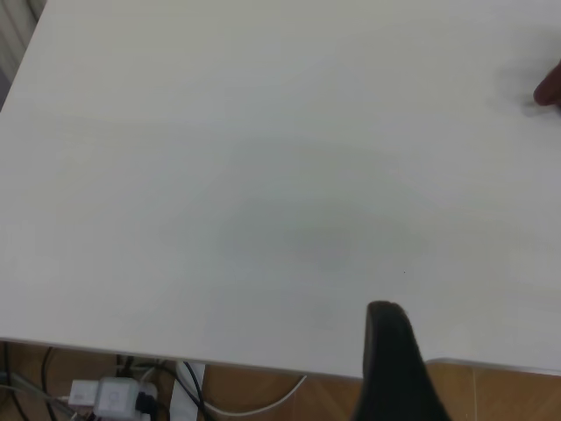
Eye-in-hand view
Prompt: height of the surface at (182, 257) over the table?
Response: Its height is 0.0 inches.

